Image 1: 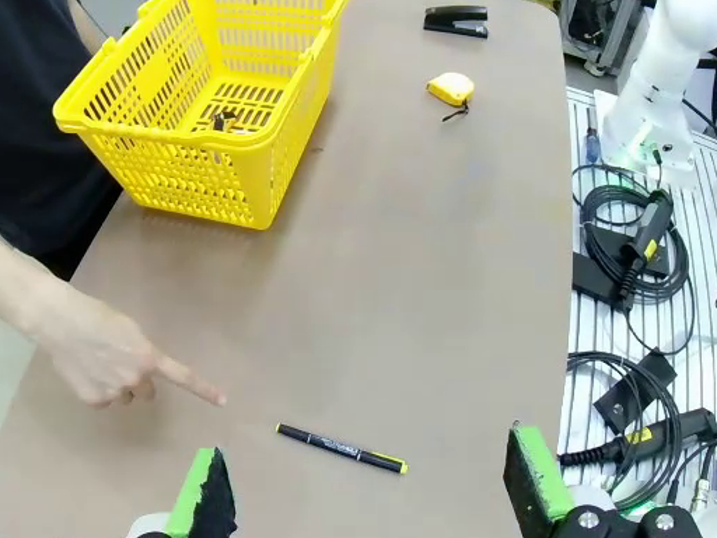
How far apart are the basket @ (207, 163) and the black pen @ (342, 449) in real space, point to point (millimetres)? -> 306 millimeters.
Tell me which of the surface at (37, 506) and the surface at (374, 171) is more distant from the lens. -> The surface at (374, 171).
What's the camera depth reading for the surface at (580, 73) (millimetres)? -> 2203 millimeters.
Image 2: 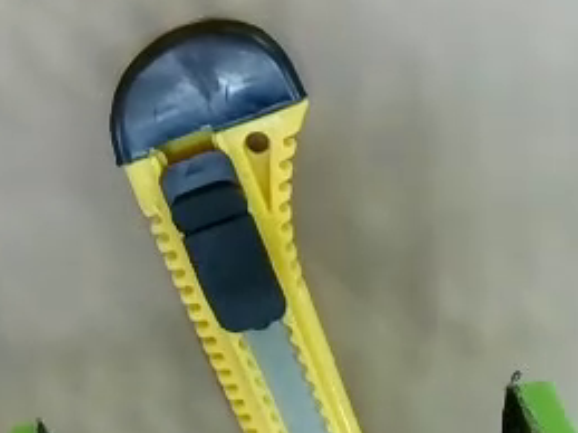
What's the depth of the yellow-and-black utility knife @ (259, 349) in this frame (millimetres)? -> 162 millimeters.
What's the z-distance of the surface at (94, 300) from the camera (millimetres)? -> 168 millimeters.
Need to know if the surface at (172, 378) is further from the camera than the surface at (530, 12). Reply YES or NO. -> YES.
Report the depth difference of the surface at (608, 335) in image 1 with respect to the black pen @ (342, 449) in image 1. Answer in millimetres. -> 238 millimeters.
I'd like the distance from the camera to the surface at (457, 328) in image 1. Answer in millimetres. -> 547 millimeters.
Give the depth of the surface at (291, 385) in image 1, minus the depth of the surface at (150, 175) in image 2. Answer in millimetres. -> 360 millimeters.
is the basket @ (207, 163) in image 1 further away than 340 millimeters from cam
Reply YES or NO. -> YES.
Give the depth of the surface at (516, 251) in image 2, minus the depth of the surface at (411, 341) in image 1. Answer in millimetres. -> -370 millimeters.
